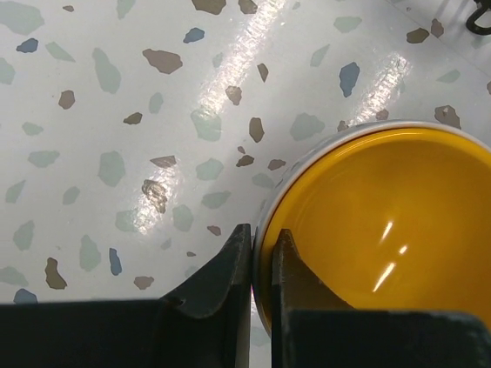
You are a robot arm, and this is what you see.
the yellow bowl located at [409, 218] offset left or right of the gripper (millimeters) = right 70
the yellow bowl located at [409, 218] depth along approach from fingertips (millimeters) = 15
